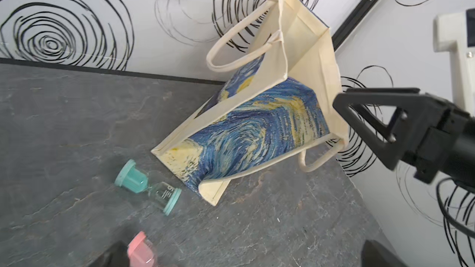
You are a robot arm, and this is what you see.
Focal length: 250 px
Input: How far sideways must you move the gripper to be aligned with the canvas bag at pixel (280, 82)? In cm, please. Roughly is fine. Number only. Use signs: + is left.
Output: -5
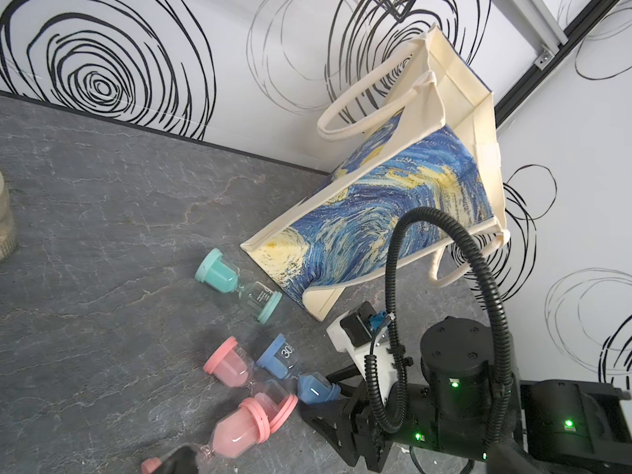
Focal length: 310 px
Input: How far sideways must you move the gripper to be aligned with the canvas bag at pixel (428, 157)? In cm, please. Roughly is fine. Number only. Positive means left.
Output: -9
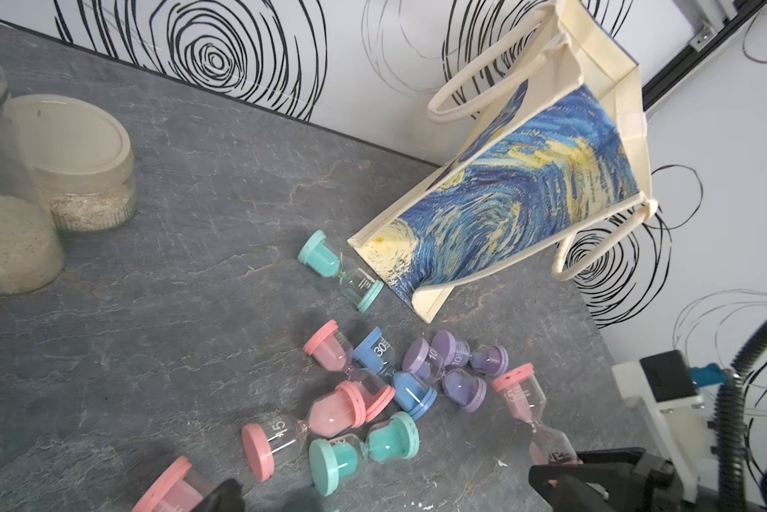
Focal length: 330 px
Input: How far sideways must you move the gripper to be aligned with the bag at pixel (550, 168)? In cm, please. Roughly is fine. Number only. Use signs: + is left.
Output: -16
